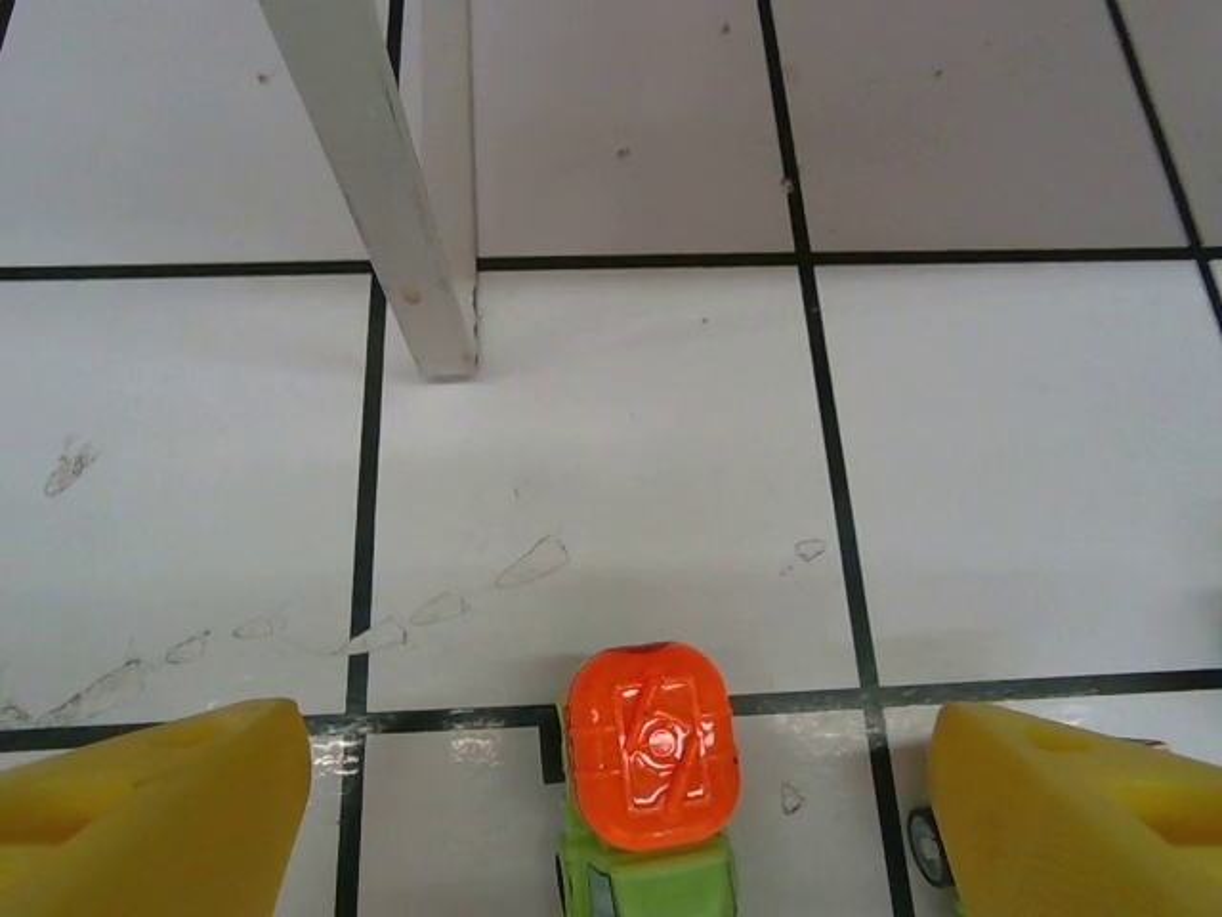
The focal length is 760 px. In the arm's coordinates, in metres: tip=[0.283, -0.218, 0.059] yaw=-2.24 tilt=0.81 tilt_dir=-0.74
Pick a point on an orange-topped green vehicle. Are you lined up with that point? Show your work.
Orange-topped green vehicle: pixel (650, 751)
Spot straight below the gripper: (607, 737)
Gap right in the picture ≈ 0.007 m
Gap up in the picture ≈ -0.002 m
Picture right, in the arm's axes = (cos(yaw), sin(yaw)) = (cos(-2.24), sin(-2.24)) = (-0.620, -0.784)
Picture up, in the arm's axes = (-sin(yaw), cos(yaw)) = (0.784, -0.620)
Move = gap right * picture right + gap up * picture up = 0.007 * (-0.620, -0.784) + (-0.002) * (0.784, -0.620) = (-0.006, -0.004) m
Target = tip + move = (0.283, -0.218) + (-0.006, -0.004) = (0.277, -0.222) m
Distance to move = sqrt((-0.006)^2 + (-0.004)^2) = 0.007 m
Lined up (within 0.02 m)? 0.007 < 0.02, so yes
